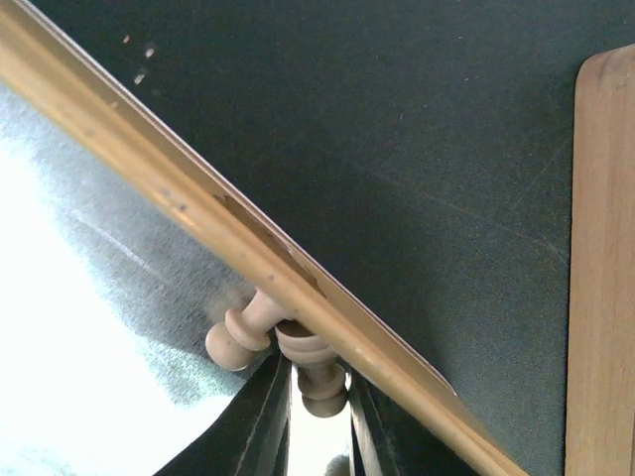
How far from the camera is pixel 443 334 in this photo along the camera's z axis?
0.110 meters

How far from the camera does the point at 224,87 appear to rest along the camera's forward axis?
0.276 feet

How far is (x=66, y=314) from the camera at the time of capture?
8.7cm

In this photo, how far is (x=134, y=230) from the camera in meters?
0.086

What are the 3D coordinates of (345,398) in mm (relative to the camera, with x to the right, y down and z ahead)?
(7, 38, 95)

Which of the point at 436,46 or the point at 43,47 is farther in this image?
the point at 436,46

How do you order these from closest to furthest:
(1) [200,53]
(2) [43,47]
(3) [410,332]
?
(2) [43,47], (1) [200,53], (3) [410,332]

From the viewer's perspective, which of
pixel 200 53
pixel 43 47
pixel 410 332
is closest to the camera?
pixel 43 47

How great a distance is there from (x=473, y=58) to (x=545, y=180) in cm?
3.9

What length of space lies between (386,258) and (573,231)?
0.056 m

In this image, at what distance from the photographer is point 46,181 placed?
0.080m

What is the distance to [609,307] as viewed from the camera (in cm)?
10.4

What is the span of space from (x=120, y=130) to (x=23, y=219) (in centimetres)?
4.3

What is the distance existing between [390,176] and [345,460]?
0.265 feet

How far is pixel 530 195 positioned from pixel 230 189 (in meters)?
0.080

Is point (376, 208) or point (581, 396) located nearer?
point (376, 208)

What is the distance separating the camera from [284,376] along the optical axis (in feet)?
0.265

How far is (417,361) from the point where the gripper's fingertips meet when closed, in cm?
3.0

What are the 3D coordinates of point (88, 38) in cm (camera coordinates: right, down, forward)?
(-4.6, -4.0, 7.7)

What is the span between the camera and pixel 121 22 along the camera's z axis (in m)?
0.078

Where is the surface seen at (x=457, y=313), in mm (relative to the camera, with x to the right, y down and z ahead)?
(39, 21, 109)

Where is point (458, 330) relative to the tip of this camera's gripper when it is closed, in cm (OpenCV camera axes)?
(3.9, -0.7, 1.5)

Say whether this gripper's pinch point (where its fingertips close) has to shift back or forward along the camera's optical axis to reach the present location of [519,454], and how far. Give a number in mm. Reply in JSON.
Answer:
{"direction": "forward", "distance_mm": 31}

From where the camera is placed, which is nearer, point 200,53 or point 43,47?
point 43,47

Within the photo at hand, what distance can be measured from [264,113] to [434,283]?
62 mm

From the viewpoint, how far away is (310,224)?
9.5 cm

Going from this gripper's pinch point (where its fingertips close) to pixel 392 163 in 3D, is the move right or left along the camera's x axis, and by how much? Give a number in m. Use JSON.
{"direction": "right", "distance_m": 0.017}
